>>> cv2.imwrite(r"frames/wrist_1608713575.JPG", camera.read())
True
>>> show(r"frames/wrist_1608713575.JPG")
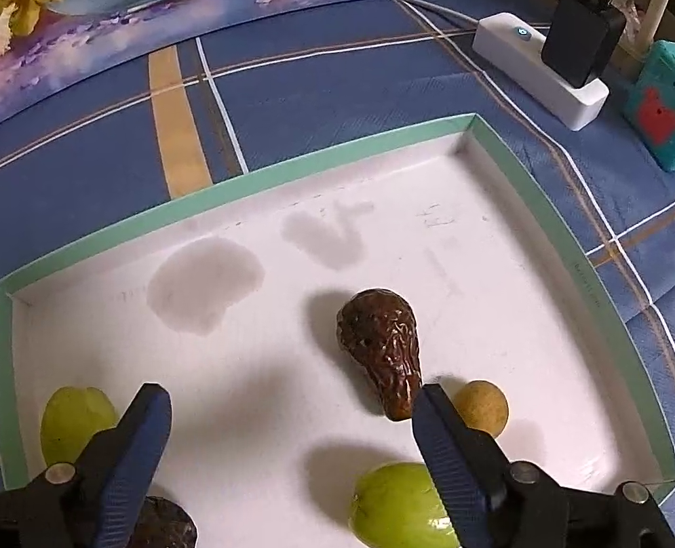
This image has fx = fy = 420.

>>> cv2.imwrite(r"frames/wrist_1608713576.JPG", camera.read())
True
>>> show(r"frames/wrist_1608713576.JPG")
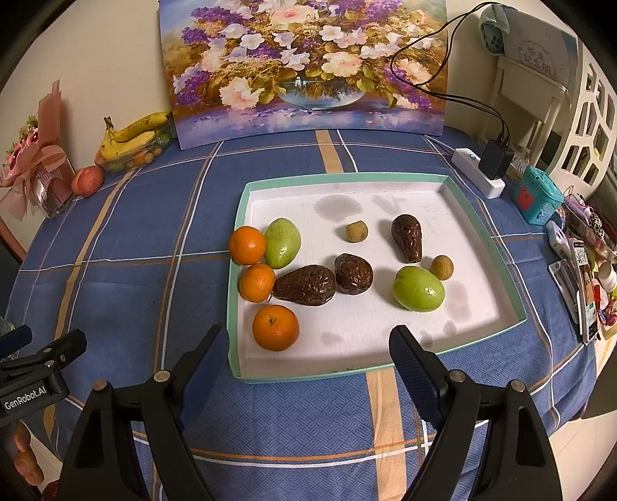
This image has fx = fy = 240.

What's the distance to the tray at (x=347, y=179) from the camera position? roughly 0.29 metres
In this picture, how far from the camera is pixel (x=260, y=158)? roughly 0.36 metres
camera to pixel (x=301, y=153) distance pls roughly 0.36 metres
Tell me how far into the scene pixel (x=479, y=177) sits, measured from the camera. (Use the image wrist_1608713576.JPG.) roughly 0.31 metres
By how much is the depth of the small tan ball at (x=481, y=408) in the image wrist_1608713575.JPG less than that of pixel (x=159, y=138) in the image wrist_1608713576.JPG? 0.23 metres
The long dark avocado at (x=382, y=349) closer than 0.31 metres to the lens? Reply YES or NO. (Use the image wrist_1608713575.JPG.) YES
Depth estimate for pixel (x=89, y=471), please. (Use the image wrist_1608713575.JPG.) roughly 0.07 metres
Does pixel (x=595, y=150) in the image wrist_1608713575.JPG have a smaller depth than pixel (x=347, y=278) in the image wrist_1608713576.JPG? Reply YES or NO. NO
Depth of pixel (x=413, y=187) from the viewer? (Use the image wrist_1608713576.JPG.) roughly 0.30 metres
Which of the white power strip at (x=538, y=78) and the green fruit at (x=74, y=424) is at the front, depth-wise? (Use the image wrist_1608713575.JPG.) the green fruit
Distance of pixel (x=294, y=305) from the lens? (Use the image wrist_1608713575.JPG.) roughly 0.20 metres
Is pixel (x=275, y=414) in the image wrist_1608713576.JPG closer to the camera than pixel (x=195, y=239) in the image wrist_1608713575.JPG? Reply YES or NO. YES
